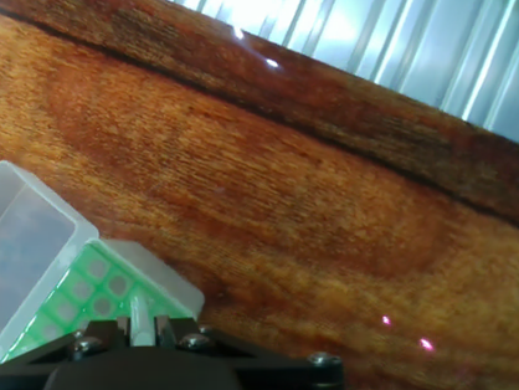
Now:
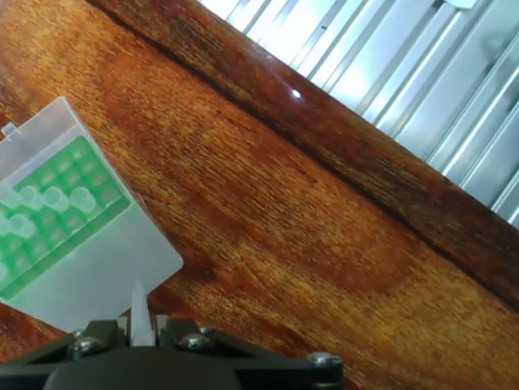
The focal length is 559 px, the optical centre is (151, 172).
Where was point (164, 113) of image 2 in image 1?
[130, 124]
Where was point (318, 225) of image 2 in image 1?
[334, 210]
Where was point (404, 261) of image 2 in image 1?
[441, 229]
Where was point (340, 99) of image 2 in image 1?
[328, 59]
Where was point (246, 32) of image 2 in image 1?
[201, 9]
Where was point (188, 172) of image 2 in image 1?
[172, 184]
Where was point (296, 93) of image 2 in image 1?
[274, 65]
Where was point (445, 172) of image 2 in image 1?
[466, 113]
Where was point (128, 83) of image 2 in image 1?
[81, 100]
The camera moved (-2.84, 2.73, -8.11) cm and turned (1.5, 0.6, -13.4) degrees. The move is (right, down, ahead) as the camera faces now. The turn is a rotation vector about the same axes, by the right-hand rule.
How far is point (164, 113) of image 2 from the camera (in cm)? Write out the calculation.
In image 1: (130, 124)
Lens distortion: small
With the camera's turn undone = (130, 124) rotated by (-1.5, -0.6, 13.4) degrees = (134, 134)
Disparity in x = 134 - 164 = -30 px
Pixels from centre = 134 - 151 = -17 px
Depth = (focal length * move right - pixels from centre * move ahead) / disparity = (559 * (-2.84) - (-17) * (-8.11)) / (-30) = (-1587.56 - 137.87) / (-30) = -1725.43 / (-30) = 57.5 cm
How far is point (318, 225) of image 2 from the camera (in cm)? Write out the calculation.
In image 1: (334, 210)
Lens distortion: small
With the camera's turn undone = (334, 210) rotated by (-1.5, -0.6, 13.4) degrees = (313, 265)
Disparity in y = 265 - 225 = 40 px
Pixels from centre = 265 - 172 = 93 px
Depth = (focal length * move down - pixels from centre * move ahead) / disparity = (559 * 2.73 - 93 * (-8.11)) / 40 = (1526.07 - (-754.23)) / 40 = 2280.3 / 40 = 57.0 cm
